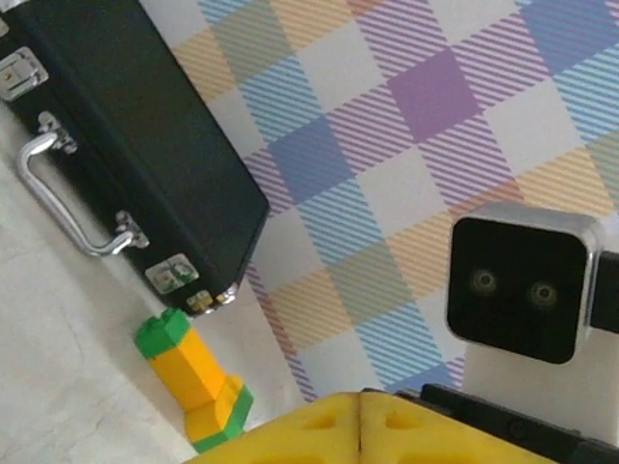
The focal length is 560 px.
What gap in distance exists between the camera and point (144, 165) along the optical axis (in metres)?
0.459

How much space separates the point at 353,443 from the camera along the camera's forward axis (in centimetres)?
7.3

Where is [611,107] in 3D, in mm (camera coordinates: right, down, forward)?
(350, -144, 609)

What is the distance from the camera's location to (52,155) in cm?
45.9

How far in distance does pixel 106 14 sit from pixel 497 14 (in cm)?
42.8

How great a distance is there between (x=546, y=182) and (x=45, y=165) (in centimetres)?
52.6

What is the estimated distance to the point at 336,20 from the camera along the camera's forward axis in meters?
0.688

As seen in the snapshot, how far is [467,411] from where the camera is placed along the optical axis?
0.558ft

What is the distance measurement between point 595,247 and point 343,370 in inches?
24.29

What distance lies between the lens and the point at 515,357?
0.168 metres

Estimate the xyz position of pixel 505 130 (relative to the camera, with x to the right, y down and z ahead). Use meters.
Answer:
(0.236, -0.122, 0.645)

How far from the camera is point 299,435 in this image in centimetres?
7.6

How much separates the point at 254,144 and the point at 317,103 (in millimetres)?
101

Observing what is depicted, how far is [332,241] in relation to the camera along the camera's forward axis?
72.2cm

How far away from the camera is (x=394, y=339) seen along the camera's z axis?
2.346 ft

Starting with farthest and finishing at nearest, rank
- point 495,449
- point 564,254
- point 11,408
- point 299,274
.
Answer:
point 299,274, point 11,408, point 564,254, point 495,449

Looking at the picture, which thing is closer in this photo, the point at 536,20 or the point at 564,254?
the point at 564,254

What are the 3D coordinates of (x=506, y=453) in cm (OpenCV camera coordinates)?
(2.5, 2.8, 6.8)

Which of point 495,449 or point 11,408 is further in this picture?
point 11,408

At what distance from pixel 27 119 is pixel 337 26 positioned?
39.3 cm

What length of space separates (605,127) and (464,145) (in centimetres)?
16.3

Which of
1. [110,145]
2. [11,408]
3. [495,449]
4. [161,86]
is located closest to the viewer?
[495,449]

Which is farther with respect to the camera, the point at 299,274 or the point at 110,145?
the point at 299,274
